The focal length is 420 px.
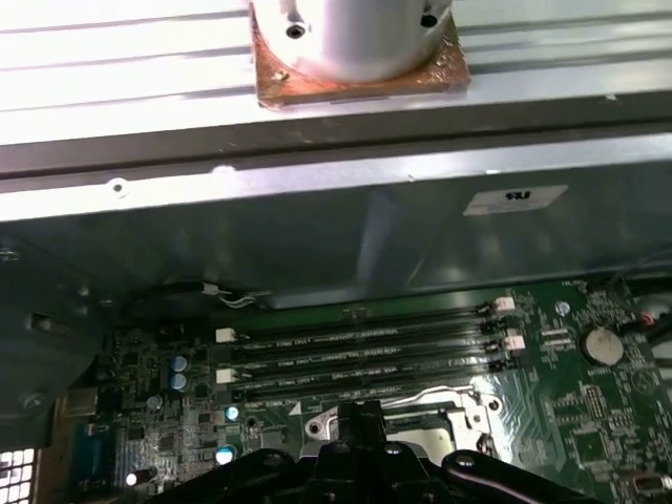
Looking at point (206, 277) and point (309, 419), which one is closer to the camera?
point (206, 277)

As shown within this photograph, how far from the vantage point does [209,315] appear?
0.769 feet

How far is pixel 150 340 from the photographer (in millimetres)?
232

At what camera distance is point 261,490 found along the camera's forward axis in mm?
104

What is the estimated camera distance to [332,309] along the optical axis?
0.240 m

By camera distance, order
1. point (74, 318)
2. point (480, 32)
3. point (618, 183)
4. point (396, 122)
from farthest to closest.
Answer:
1. point (480, 32)
2. point (74, 318)
3. point (618, 183)
4. point (396, 122)

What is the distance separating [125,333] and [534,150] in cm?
22.5

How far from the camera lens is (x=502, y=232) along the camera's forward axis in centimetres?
16.7

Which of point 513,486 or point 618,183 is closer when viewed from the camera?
point 513,486

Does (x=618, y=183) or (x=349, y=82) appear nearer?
(x=618, y=183)

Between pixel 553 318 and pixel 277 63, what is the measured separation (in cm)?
26.3

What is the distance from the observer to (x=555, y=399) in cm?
22.5

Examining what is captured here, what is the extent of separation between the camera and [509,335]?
0.720 ft

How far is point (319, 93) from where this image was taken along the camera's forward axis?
0.308 m

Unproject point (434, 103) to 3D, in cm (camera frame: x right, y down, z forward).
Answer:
(7.5, -11.6, 31.2)

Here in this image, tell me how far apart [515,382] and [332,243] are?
0.142 m

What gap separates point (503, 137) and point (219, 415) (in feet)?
0.634

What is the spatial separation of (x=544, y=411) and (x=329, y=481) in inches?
6.89

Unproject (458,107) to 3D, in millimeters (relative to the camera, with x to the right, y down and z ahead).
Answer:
(30, -36, 99)

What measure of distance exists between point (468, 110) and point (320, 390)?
169 mm

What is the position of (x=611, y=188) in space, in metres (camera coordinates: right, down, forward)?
(0.093, -0.023, 0.138)

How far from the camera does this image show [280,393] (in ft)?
0.731

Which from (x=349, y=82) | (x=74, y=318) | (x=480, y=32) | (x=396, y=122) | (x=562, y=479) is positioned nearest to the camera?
(x=396, y=122)
